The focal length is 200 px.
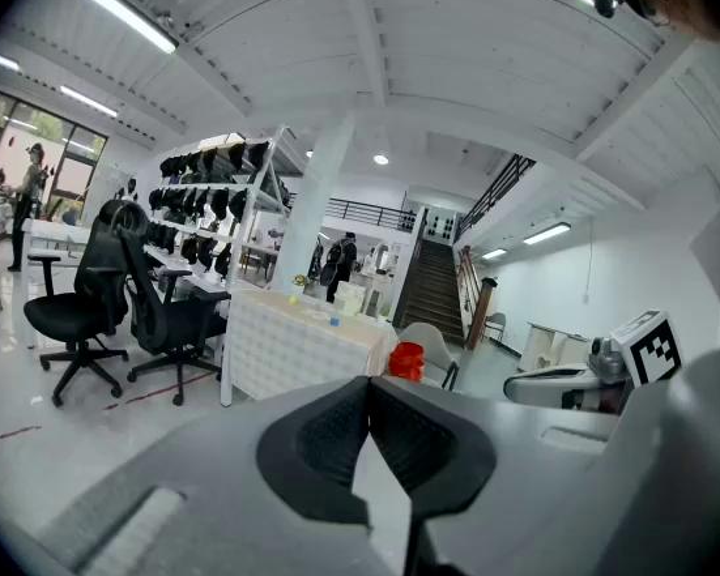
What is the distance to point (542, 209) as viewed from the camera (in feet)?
7.124

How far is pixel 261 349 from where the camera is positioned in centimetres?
87.4

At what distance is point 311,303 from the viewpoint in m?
1.203

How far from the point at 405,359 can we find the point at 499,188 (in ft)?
13.897

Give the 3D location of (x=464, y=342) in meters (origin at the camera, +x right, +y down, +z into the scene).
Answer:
(1.843, 0.983, 3.175)

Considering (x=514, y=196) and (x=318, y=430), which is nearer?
(x=318, y=430)

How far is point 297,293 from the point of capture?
54.21 inches

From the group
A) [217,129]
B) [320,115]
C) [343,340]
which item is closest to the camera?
[343,340]

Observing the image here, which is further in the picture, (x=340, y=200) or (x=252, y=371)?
(x=340, y=200)

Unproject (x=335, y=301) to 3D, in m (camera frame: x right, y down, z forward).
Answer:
(-0.153, 0.081, 1.202)

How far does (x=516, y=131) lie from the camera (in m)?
1.179

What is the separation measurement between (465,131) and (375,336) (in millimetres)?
1957

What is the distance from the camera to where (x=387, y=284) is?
363.2 cm

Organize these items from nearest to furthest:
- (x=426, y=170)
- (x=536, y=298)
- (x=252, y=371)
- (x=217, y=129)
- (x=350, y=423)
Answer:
(x=350, y=423) → (x=252, y=371) → (x=217, y=129) → (x=536, y=298) → (x=426, y=170)

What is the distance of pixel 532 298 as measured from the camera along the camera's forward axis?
295.5 centimetres

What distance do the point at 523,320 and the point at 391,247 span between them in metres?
3.011

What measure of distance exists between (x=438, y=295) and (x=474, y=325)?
1242 millimetres

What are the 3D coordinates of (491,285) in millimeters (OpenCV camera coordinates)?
(2210, -34, 2926)

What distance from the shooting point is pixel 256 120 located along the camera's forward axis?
6.185 feet

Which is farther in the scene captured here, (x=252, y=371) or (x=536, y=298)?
(x=536, y=298)

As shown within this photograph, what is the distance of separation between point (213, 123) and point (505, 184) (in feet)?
17.191

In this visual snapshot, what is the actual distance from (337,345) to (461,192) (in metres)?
6.224

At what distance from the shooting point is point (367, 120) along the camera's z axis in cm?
163.3
